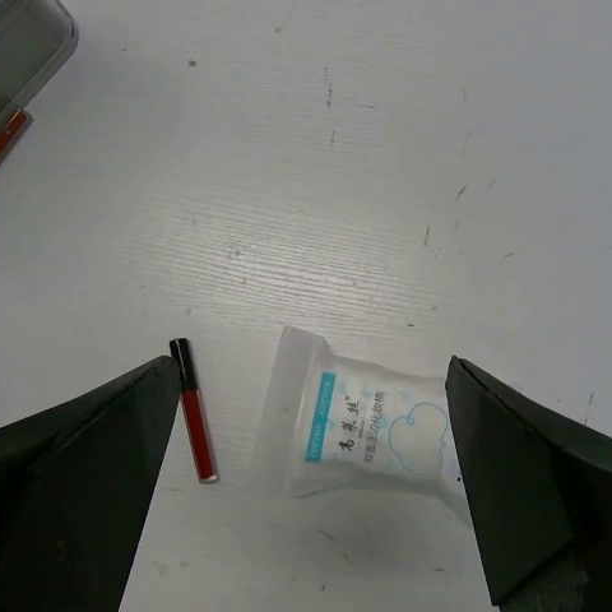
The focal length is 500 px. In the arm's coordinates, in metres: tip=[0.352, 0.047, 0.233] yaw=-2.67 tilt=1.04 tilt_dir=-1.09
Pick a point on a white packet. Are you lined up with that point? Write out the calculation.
White packet: at (348, 423)
Where the gripper would land, going straight down: (326, 379)
Gap right in the image ≈ 0.015 m
Gap up in the image ≈ -0.028 m
Image right, in the arm's axes = (cos(yaw), sin(yaw)) = (cos(-2.67), sin(-2.67)) = (-0.891, -0.454)
Image up, in the arm's axes = (-sin(yaw), cos(yaw)) = (0.454, -0.891)
Move = gap right × image right + gap up × image up = 0.015 × (-0.891, -0.454) + (-0.028) × (0.454, -0.891) = (-0.026, 0.018) m
Target = tip + move = (0.352, 0.047) + (-0.026, 0.018) = (0.326, 0.065) m
Distance to move = √((-0.026)² + 0.018²) = 0.032 m
Lined up (within 0.02 m)? 0.032 ≥ 0.02, so no
